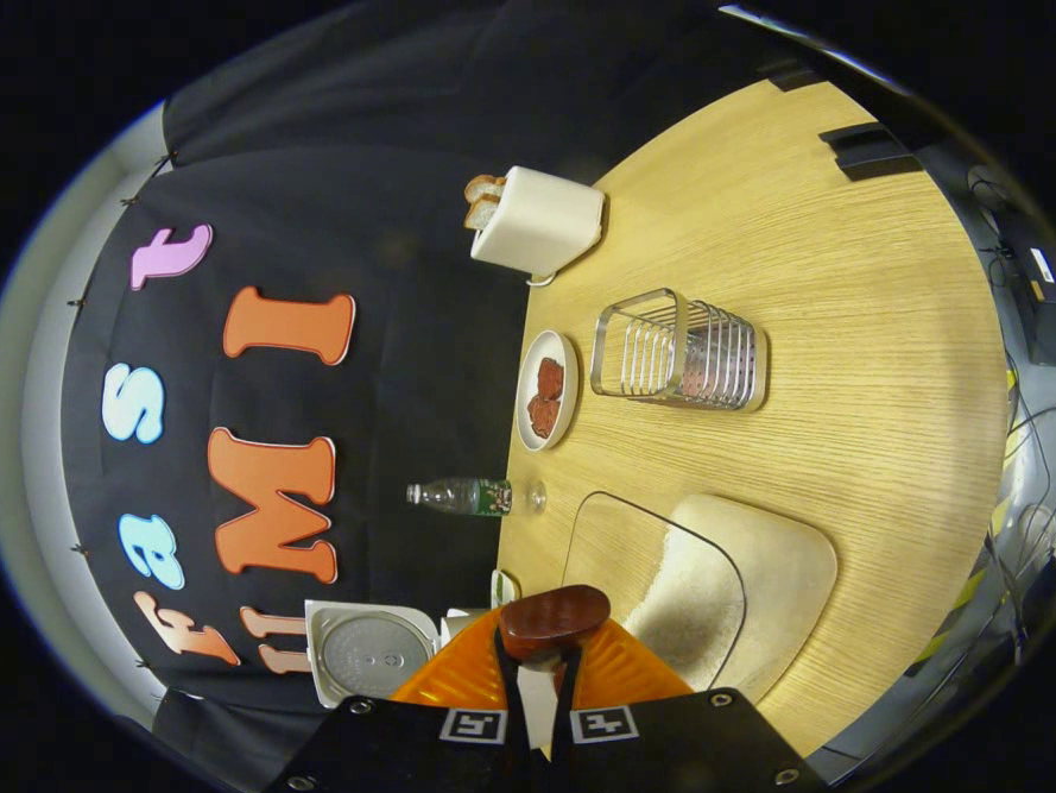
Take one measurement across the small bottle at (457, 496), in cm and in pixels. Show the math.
Real size ≈ 21.6 cm
Edges: (406, 494), (544, 500)
Apparent size = √((544 − 406)² + (500 − 494)²) = 138 px
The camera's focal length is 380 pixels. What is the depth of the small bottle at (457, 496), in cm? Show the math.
Depth = focal length × real size / apparent size = 380 × 21.6 / 138 = 59.5 cm
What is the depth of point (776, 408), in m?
0.229
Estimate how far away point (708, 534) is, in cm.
26.8
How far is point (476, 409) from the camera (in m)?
0.818
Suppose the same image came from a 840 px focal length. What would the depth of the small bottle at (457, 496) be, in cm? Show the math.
Depth = focal length × real size / apparent size = 840 × 21.6 / 138 = 131.5 cm
